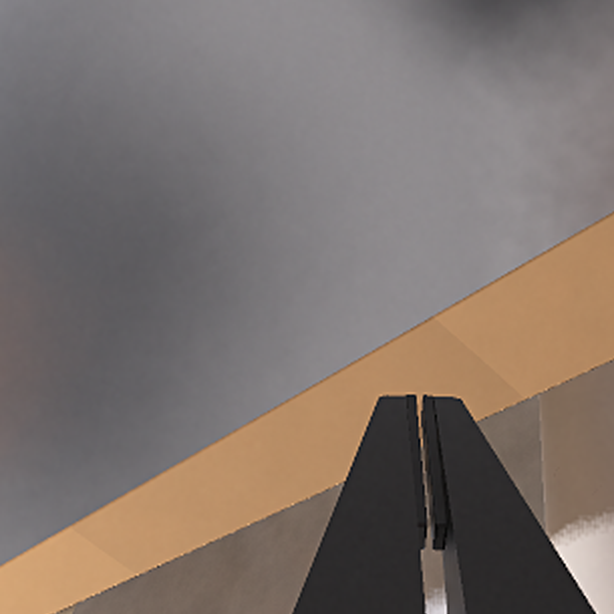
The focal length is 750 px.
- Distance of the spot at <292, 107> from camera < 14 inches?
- Yes
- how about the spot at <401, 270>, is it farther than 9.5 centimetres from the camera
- Yes
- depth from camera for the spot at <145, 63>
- 16.4 centimetres
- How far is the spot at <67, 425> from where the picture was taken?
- 25.4 centimetres
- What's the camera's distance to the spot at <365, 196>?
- 17.4 centimetres
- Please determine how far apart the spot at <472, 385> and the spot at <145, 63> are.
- 11.8 centimetres
